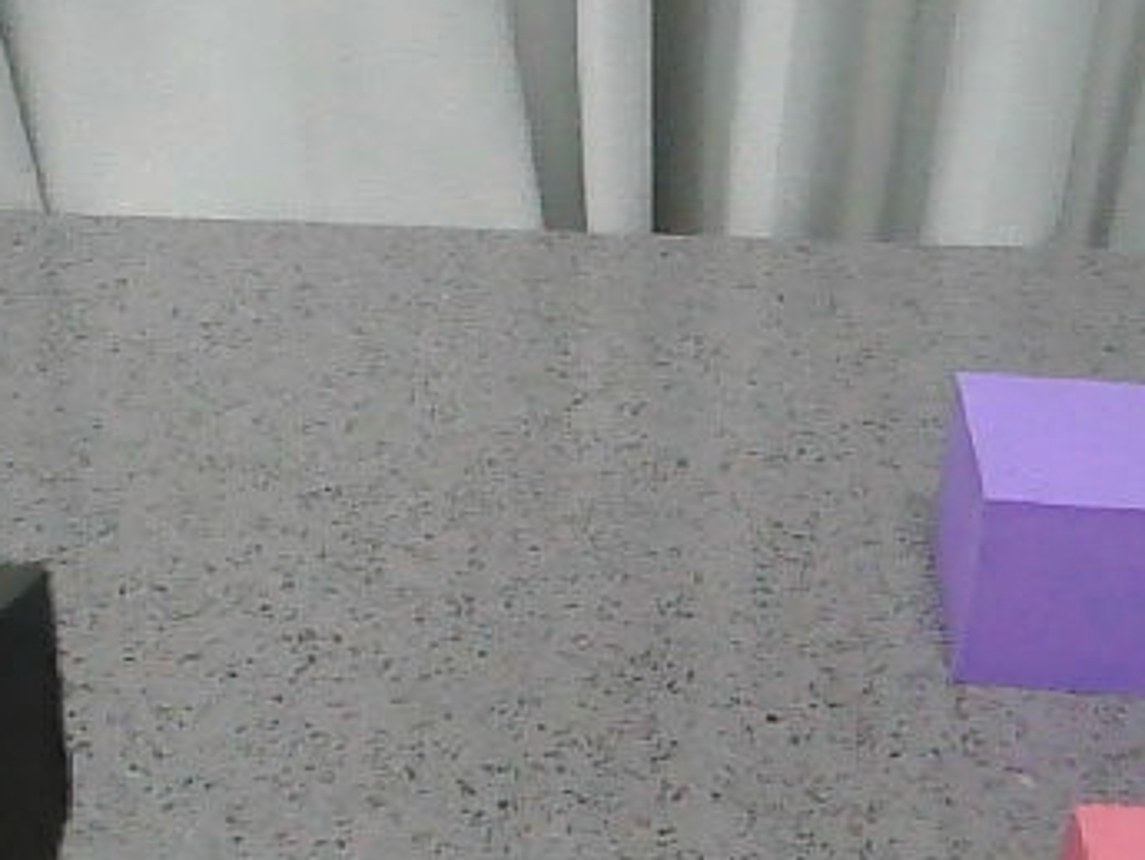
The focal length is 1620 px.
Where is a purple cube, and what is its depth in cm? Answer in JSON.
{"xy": [1083, 506], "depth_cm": 39.8}
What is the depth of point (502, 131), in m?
0.64
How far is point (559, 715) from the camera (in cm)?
41.1
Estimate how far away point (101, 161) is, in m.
0.64
